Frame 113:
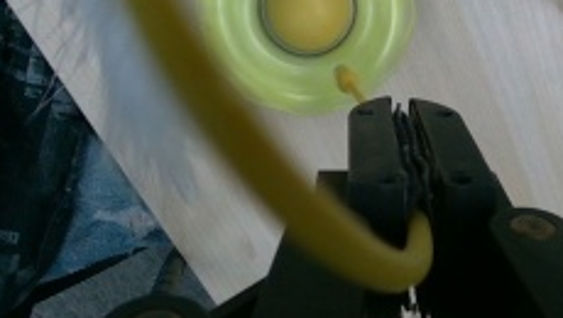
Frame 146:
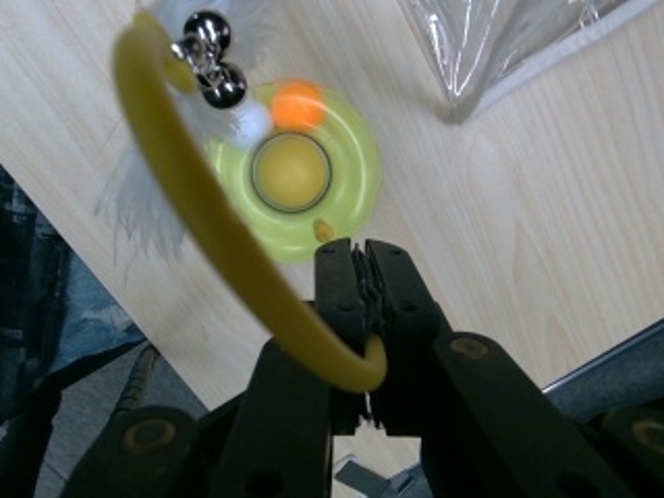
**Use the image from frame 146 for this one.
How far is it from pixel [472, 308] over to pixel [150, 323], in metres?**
about 0.226 m

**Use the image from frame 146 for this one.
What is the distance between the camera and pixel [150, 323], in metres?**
about 0.294 m

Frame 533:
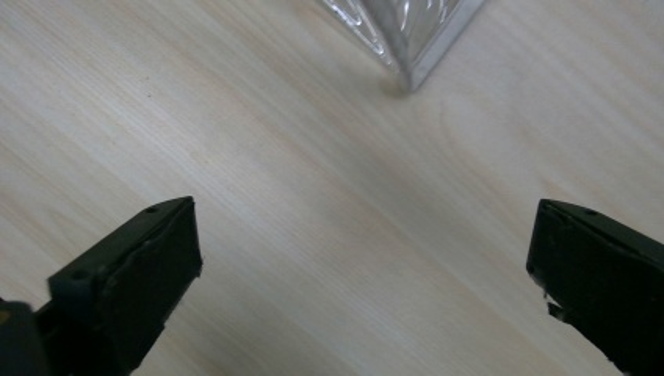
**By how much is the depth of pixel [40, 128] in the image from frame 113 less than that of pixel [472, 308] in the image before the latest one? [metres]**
0.058 m

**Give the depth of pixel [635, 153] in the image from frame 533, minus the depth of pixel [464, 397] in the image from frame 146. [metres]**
0.113 m

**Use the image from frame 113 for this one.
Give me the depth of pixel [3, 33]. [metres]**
about 0.268 m

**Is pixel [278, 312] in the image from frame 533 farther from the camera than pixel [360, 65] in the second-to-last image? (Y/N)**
N

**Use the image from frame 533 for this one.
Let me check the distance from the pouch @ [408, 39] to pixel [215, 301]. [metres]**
about 0.178 m

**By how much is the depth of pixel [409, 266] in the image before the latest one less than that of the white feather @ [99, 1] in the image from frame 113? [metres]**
0.151 m

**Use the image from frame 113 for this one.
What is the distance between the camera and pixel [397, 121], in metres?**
about 0.112 m

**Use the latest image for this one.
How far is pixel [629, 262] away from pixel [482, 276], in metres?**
about 0.132 m

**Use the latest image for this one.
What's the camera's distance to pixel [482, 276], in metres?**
about 0.188 m

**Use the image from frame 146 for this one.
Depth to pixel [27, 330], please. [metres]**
about 0.287 m

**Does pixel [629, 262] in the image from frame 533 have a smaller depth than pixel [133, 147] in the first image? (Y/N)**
Y

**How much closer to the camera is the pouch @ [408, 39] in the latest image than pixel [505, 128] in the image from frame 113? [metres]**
0.107 m

